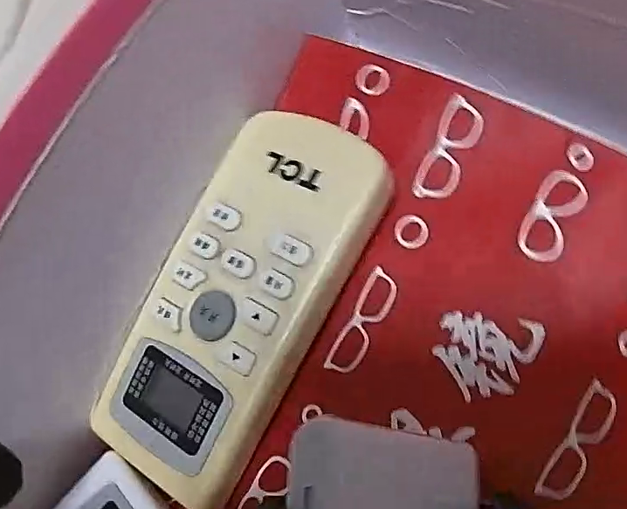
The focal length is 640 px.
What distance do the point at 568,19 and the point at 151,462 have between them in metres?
0.185

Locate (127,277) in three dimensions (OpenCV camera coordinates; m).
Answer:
(-0.061, 0.006, 0.208)

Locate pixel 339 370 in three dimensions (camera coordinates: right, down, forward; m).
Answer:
(0.008, 0.035, 0.196)

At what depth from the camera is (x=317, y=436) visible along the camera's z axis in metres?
0.131

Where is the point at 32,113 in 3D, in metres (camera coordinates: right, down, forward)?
(-0.073, -0.039, 0.155)

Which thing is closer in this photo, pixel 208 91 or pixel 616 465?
pixel 616 465

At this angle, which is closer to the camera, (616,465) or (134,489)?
(616,465)

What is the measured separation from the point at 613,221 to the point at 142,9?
0.486 feet

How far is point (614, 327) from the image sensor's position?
0.553 feet

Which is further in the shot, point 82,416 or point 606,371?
point 82,416

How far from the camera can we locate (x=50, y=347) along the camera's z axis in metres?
0.190

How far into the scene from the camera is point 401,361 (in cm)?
19.1

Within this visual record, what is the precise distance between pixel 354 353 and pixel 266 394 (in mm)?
30

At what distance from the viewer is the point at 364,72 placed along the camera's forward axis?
217 millimetres

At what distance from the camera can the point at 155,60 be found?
0.587ft

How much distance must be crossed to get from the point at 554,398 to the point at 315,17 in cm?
15.0

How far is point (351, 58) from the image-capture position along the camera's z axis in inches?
8.61

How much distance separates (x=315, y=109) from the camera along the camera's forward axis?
0.220m

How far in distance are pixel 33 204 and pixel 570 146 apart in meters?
0.158

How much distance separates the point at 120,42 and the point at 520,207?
127mm

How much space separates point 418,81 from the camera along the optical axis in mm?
210

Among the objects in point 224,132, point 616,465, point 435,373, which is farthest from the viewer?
point 224,132

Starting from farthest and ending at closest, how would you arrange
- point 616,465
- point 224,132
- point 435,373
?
point 224,132 > point 435,373 > point 616,465
